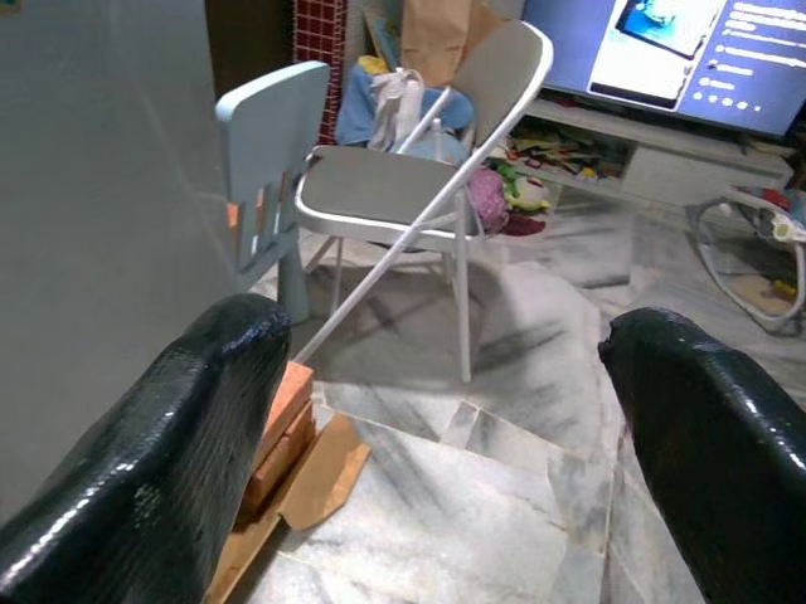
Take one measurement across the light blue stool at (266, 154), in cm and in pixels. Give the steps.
True size ≈ 39.0 cm
Edge pixels: (256, 281), (273, 72)
Size in pixels = sqrt((273 - 256)^2 + (281 - 72)^2) = 210 px
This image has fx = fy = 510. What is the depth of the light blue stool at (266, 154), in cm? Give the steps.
Depth = focal length * true size / size in pixels = 510 * 39.0 / 210 = 94.7 cm
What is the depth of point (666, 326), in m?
0.087
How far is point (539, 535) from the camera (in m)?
0.919
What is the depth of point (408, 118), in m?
1.667
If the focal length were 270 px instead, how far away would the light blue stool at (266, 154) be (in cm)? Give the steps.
Depth = focal length * true size / size in pixels = 270 * 39.0 / 210 = 50.1 cm
